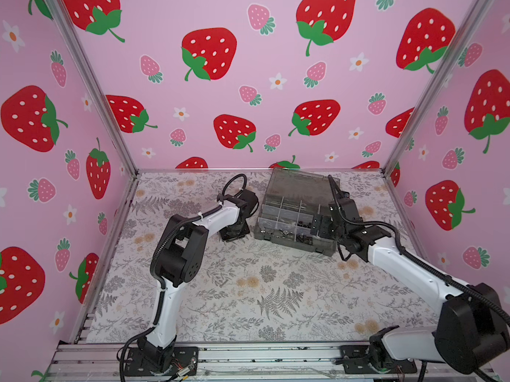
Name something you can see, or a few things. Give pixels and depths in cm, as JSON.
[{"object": "aluminium base rail frame", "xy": [264, 371], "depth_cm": 74.4}]
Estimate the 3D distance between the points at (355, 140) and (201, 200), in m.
0.710
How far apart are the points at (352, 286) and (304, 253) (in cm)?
18.8
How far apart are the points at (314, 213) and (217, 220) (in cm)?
32.1
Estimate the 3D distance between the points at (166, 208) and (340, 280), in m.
0.717
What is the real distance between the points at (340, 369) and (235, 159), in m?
0.867
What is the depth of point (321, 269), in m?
0.933
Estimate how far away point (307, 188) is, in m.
1.187
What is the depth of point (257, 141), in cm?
116.2
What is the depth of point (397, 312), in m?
0.841
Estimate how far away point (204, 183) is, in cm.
119.0
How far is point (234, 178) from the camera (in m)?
0.952
